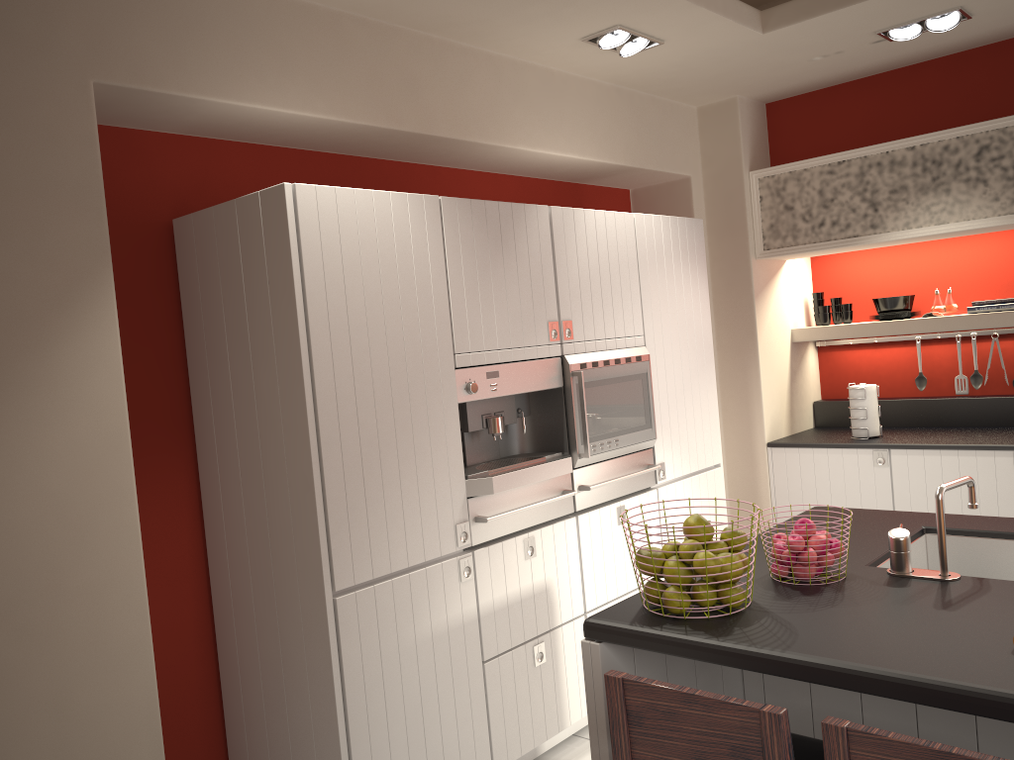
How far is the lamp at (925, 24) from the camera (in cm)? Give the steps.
Edges: (886, 39), (969, 14)
Physical size: about 40.0 cm
Apparent size = sqrt((969 - 886)^2 + (39 - 14)^2) = 87 px
Focal length: about 880 px
Distance = focal length * physical size / apparent size = 880 * 40.0 / 87 = 404.6 cm
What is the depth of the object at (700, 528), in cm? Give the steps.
Edges: (683, 530), (714, 530)
Physical size: about 7.9 cm
Apparent size = 714 - 683 = 31 px
Distance = focal length * physical size / apparent size = 880 * 7.9 / 31 = 224.3 cm
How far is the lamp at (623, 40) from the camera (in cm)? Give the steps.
Edges: (583, 39), (661, 43)
Physical size: about 34.6 cm
Apparent size = sqrt((661 - 583)^2 + (43 - 39)^2) = 78 px
Distance = focal length * physical size / apparent size = 880 * 34.6 / 78 = 390.4 cm
